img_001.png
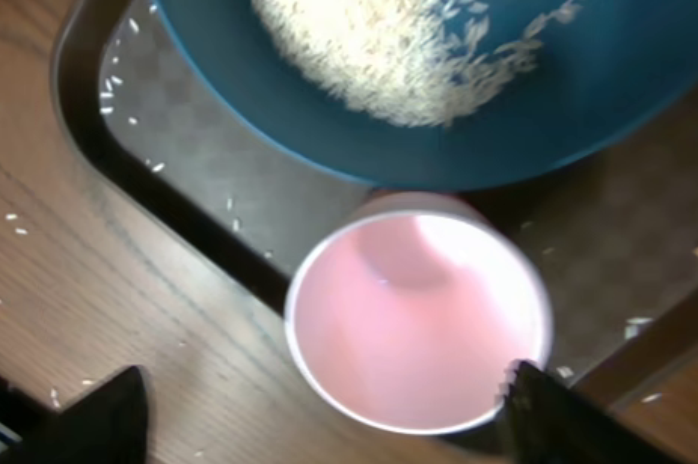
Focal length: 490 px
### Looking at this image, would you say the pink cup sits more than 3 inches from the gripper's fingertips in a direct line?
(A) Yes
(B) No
(A) Yes

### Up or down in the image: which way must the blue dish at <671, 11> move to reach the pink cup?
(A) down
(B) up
(A) down

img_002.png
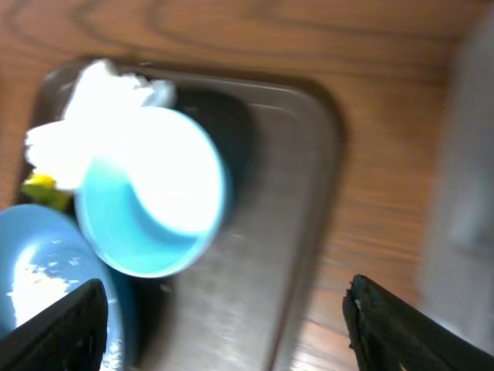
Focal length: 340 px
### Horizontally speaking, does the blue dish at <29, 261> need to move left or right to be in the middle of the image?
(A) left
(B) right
(B) right

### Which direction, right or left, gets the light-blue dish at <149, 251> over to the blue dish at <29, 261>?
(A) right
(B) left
(B) left

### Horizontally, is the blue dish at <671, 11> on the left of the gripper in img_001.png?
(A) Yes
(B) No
(B) No

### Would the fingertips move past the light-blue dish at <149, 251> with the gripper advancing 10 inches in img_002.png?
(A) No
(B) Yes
(B) Yes

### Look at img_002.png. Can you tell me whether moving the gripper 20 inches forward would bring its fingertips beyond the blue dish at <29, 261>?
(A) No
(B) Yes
(B) Yes

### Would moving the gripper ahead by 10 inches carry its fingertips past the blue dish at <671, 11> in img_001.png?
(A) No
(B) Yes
(B) Yes

